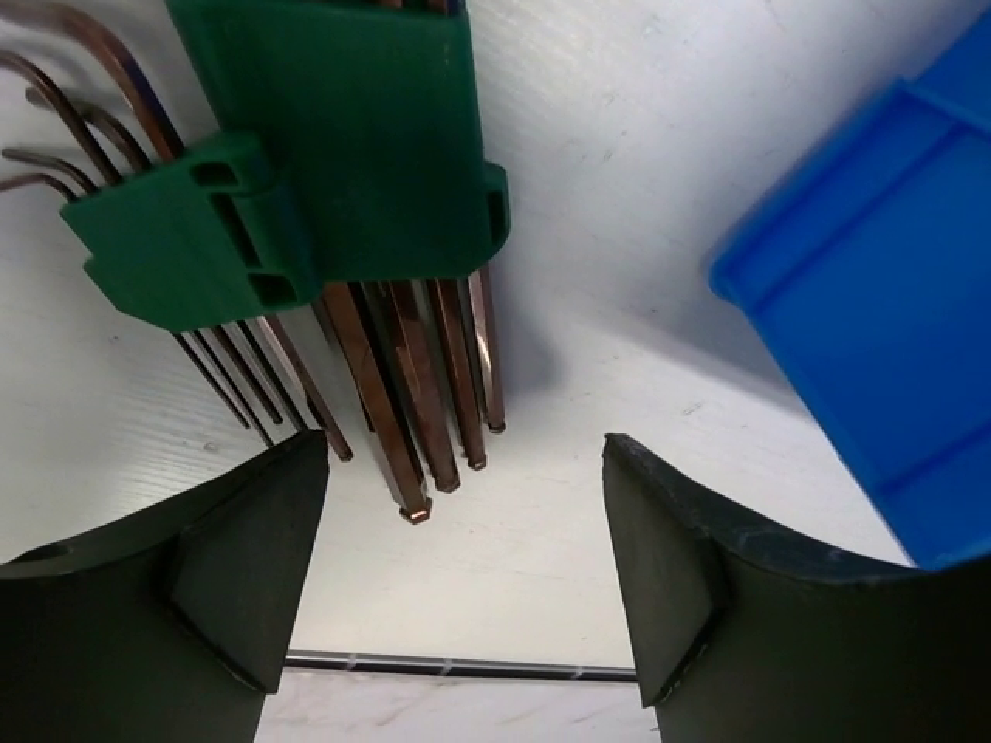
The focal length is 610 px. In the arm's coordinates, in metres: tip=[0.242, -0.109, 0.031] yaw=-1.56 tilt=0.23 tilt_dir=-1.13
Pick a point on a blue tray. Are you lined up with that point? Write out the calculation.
Blue tray: at (858, 271)
Where the gripper would land: (452, 404)
Error right in the image ≈ 0.077 m
Error up in the image ≈ 0.049 m
Image right, in the arm's axes = (cos(yaw), sin(yaw)) = (cos(-1.56), sin(-1.56)) = (0.011, -1.000)
Image up, in the arm's axes = (-sin(yaw), cos(yaw)) = (1.000, 0.011)
Move = error right × image right + error up × image up = 0.077 × (0.011, -1.000) + 0.049 × (1.000, 0.011) = (0.050, -0.076) m
New position = tip + move = (0.242, -0.109) + (0.050, -0.076) = (0.292, -0.185) m
Length of the move = √(0.050² + (-0.076)²) = 0.091 m
Lined up (within 0.02 m)? 0.091 ≥ 0.02, so no
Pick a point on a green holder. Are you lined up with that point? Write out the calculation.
Green holder: at (346, 171)
Where the gripper would land: (452, 404)
Error right in the image ≈ -0.016 m
Error up in the image ≈ 0.070 m
Image right, in the arm's axes = (cos(yaw), sin(yaw)) = (cos(-1.56), sin(-1.56)) = (0.011, -1.000)
Image up, in the arm's axes = (-sin(yaw), cos(yaw)) = (1.000, 0.011)
Move = error right × image right + error up × image up = -0.016 × (0.011, -1.000) + 0.070 × (1.000, 0.011) = (0.070, 0.017) m
New position = tip + move = (0.242, -0.109) + (0.070, 0.017) = (0.312, -0.092) m
Length of the move = √(0.070² + 0.017²) = 0.072 m
Lined up (within 0.02 m)? 0.072 ≥ 0.02, so no
